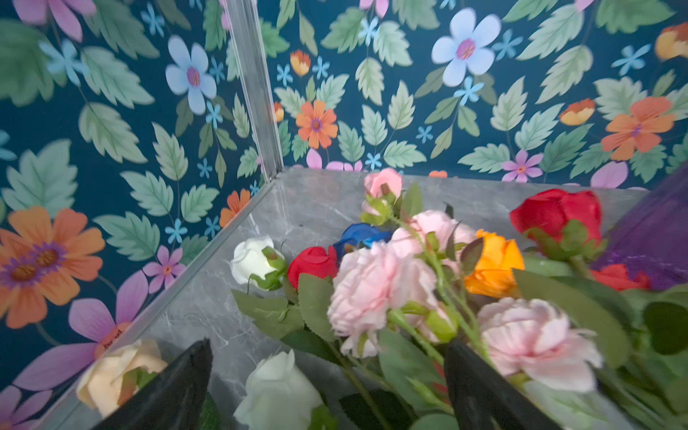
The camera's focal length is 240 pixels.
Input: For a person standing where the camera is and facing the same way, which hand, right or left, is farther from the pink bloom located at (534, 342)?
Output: Left.
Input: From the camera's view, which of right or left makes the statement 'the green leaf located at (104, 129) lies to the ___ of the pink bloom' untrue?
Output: Right.
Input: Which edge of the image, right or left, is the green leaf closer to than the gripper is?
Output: Left.
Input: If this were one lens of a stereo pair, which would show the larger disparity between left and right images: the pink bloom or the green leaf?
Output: The pink bloom.
